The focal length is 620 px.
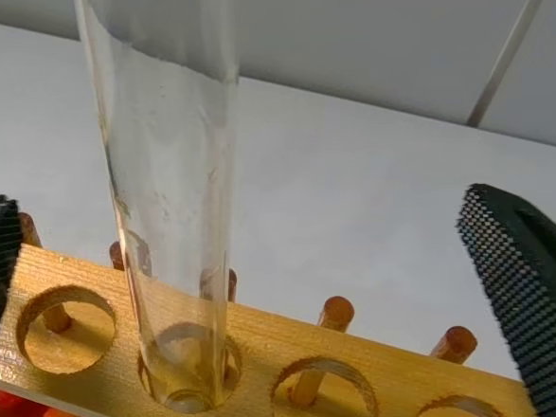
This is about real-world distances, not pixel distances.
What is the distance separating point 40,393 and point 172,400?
29mm

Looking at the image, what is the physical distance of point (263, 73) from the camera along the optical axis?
329 millimetres

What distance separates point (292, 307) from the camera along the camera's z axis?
0.245m

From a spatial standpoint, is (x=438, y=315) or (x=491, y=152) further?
(x=491, y=152)

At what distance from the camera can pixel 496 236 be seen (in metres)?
0.120

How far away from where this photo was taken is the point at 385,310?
0.819 ft

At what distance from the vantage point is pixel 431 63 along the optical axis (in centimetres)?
30.3

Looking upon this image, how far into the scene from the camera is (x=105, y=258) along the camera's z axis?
0.813ft

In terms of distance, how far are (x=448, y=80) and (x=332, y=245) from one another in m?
0.104

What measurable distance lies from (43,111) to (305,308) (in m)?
0.165

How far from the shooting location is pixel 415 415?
132 millimetres

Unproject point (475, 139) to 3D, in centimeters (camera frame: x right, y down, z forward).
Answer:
(9.5, -3.3, 31.8)

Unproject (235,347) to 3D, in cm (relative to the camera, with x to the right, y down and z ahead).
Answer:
(-1.0, 3.1, 13.6)

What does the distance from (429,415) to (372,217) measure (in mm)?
97

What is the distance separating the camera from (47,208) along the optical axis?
0.262 meters

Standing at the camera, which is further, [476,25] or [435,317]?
[476,25]

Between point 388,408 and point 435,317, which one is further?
point 435,317
